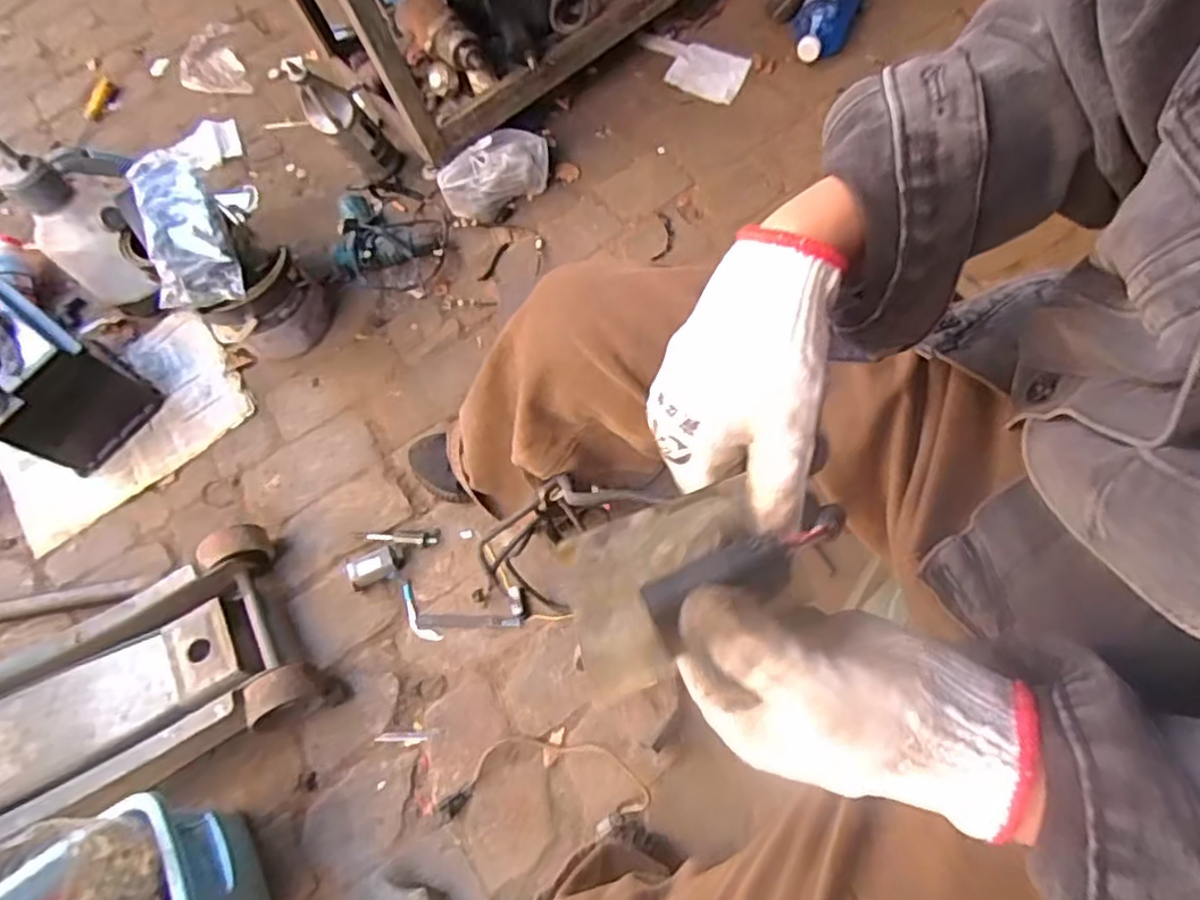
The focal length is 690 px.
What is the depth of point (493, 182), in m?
1.114
